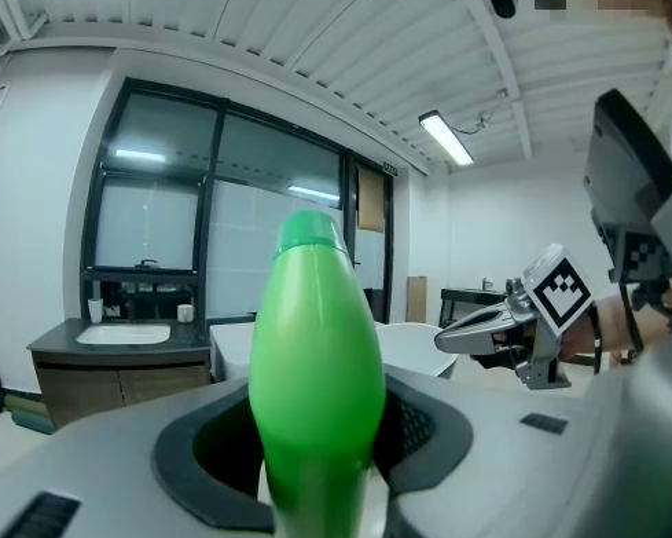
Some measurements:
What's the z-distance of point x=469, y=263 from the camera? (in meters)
2.90 meters
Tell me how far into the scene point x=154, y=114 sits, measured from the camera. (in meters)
1.08 meters
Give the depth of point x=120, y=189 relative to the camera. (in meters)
0.99 meters
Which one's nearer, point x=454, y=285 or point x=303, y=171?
point x=303, y=171
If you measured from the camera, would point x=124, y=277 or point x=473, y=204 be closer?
point x=124, y=277
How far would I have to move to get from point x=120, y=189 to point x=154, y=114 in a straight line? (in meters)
0.72 meters
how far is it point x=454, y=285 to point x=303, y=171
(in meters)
2.72 meters
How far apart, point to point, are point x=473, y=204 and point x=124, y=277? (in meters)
4.11 meters
